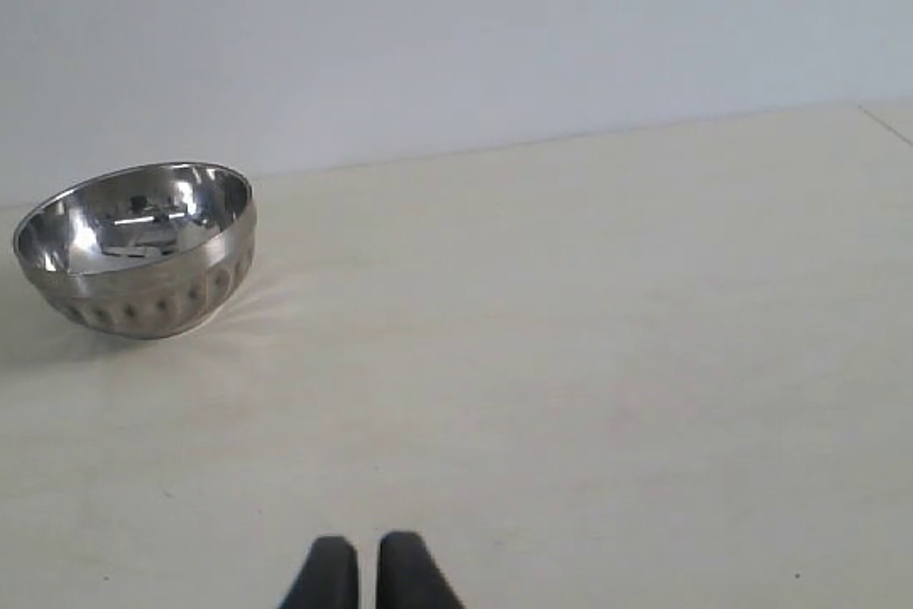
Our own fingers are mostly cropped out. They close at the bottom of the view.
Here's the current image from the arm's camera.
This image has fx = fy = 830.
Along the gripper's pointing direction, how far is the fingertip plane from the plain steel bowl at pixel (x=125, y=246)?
40.3 cm
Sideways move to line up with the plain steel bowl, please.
14.3 cm to the left
